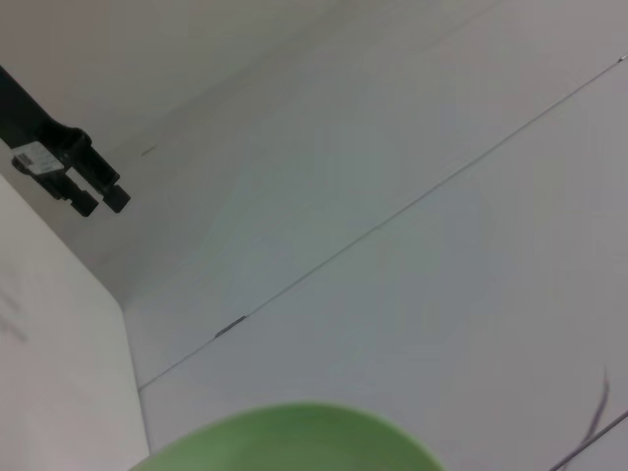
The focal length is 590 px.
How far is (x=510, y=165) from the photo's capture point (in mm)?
748

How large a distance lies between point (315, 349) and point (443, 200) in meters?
0.256

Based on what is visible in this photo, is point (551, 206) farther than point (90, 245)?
No

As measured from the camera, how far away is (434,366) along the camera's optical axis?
568 mm

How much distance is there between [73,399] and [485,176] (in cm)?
53.2

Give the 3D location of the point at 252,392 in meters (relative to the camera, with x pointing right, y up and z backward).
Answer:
(-0.073, -0.167, -0.638)

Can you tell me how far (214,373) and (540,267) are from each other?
37.4 cm

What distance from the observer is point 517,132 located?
0.796 m

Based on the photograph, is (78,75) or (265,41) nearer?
(78,75)

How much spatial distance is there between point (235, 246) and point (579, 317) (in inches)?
19.19

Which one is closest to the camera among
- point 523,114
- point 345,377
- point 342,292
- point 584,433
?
point 584,433

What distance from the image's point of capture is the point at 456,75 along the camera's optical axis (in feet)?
3.228

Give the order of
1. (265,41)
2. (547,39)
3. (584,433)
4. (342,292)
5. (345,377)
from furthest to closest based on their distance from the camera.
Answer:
(265,41) > (547,39) > (342,292) > (345,377) > (584,433)

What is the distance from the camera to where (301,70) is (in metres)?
1.278

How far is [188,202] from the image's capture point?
3.369 ft

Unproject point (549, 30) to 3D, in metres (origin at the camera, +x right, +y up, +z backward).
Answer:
(0.368, 0.331, -0.963)

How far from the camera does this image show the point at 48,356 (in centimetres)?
57.1

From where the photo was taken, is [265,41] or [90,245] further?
[265,41]

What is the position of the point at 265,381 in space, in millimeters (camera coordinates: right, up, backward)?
(-60, -156, -643)

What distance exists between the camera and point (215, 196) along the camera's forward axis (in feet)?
3.301

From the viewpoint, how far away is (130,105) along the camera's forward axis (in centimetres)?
122.5

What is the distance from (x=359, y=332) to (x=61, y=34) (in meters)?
0.822

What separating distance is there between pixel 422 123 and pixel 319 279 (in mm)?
330
